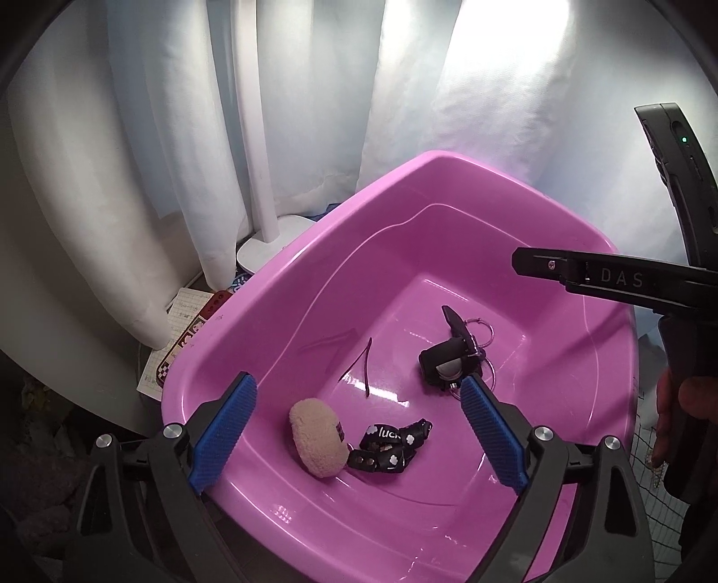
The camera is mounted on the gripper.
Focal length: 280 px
For this image, determine the depth of the spot at pixel (152, 292).
About 30.3 cm.
What is the distance between the spot at pixel (525, 456) and the spot at pixel (241, 226), measured point to point?
About 40.9 cm.
distance from camera to the spot at pixel (347, 158)?
About 41.7 cm.
